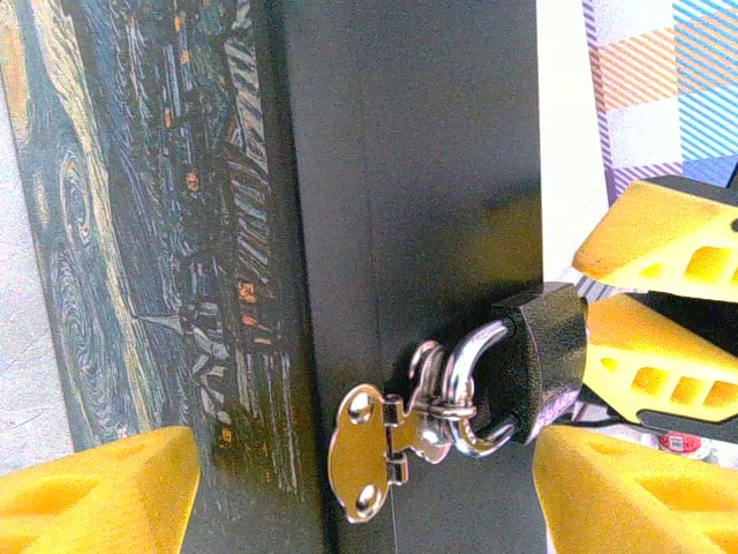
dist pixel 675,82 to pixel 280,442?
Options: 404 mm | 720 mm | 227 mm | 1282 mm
720 mm
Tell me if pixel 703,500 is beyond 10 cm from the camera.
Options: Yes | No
No
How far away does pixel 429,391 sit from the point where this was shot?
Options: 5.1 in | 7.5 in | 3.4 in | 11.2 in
3.4 in
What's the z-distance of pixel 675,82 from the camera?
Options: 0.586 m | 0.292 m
0.586 m
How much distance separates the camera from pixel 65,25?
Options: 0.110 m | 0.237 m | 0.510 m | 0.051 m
0.110 m
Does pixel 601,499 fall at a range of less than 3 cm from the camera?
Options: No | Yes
No
